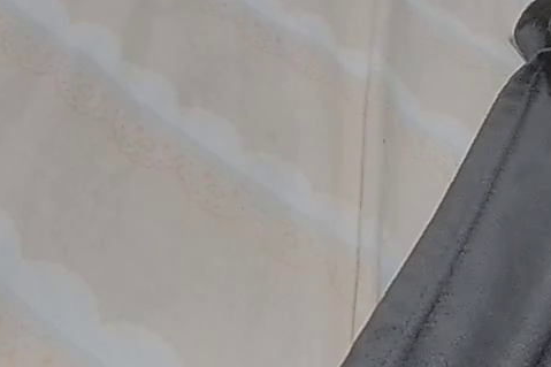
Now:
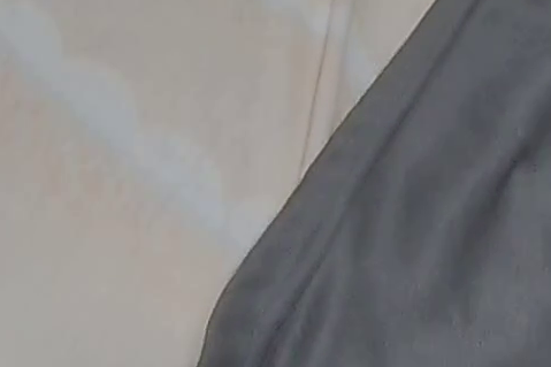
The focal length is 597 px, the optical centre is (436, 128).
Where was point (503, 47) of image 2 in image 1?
[540, 213]
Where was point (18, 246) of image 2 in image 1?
out of view
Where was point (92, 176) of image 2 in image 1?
out of view
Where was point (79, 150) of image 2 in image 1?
out of view
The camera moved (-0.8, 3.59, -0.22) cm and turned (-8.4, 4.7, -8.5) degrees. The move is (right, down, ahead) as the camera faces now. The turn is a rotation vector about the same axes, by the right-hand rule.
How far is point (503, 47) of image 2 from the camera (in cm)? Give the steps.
Match in image 1: (540, 213)
Lens distortion: small
Without the rotation = (540, 213) rotated by (8.4, -4.7, 8.5) degrees = (482, 135)
Parallax in y = 135 - 47 = 88 px
Pixels from centre = 135 - 128 = 7 px
Depth = (focal length * move down - pixels from centre * move ahead) / parallax = (597 * 3.59 - 7 * (-0.22)) / 88 = (2143.23 - (-1.54)) / 88 = 2144.77 / 88 = 24.4 cm
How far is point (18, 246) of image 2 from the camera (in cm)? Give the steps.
Match in image 1: out of view, so can't triangulate
Depth by eye: about 11.5 cm
